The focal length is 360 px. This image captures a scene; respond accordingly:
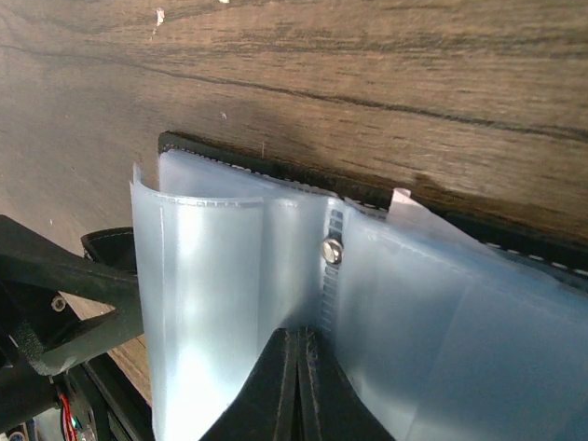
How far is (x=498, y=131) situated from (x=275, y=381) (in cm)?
5.7

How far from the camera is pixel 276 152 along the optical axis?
0.09 m

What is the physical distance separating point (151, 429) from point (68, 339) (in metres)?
0.13

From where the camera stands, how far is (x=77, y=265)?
0.389 feet

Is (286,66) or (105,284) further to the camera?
(105,284)

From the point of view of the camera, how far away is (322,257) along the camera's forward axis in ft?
0.27

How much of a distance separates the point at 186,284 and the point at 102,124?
10.9 cm

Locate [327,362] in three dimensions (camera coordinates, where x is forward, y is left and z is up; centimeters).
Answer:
(7.3, -0.7, -2.8)

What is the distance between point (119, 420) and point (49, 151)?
196mm

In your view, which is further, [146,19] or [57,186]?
[57,186]

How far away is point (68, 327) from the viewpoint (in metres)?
0.15

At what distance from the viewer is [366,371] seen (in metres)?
0.07

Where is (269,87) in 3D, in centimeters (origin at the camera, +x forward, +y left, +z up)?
(8.9, 0.6, 3.3)

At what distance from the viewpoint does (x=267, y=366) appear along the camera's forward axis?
0.07m

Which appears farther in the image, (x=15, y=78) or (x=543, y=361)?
(x=15, y=78)

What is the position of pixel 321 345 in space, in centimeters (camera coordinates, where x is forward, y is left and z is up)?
(8.2, -0.6, -2.8)

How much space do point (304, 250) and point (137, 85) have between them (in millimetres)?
98

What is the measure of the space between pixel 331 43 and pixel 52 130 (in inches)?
8.14

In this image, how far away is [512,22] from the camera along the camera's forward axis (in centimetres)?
5.4

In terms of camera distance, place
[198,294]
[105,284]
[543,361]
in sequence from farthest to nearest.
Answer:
1. [105,284]
2. [198,294]
3. [543,361]

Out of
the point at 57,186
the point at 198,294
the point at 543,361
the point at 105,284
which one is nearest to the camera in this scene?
the point at 543,361

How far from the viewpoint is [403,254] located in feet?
0.21

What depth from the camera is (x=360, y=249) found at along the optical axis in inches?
2.77
